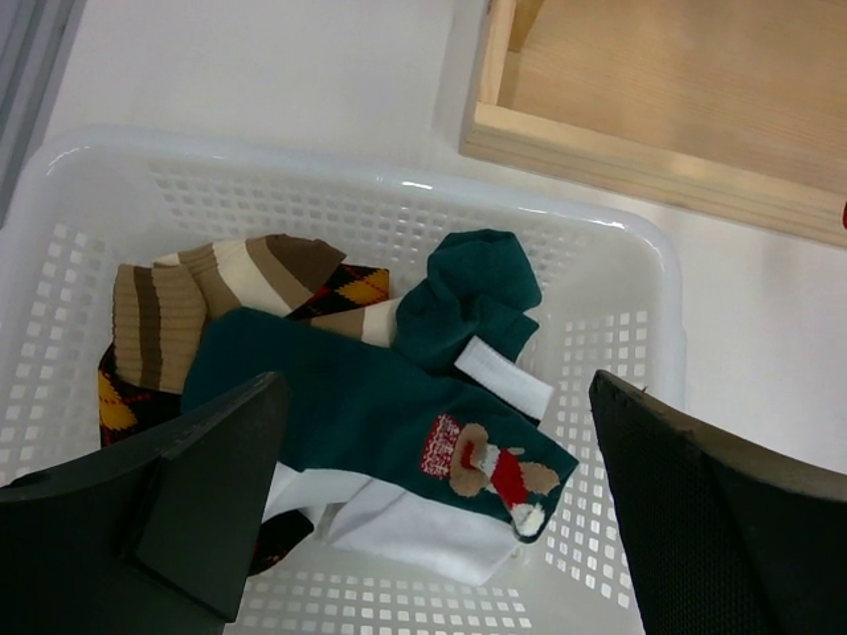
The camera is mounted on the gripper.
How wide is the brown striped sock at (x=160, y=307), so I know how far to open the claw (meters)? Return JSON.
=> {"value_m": 0.05}
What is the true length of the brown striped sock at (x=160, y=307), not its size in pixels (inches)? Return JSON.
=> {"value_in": 3}
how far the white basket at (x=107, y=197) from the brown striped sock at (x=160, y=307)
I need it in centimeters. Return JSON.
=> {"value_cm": 7}
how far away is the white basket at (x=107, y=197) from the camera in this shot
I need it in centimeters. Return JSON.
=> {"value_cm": 28}
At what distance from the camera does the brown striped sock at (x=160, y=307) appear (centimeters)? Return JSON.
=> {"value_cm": 30}
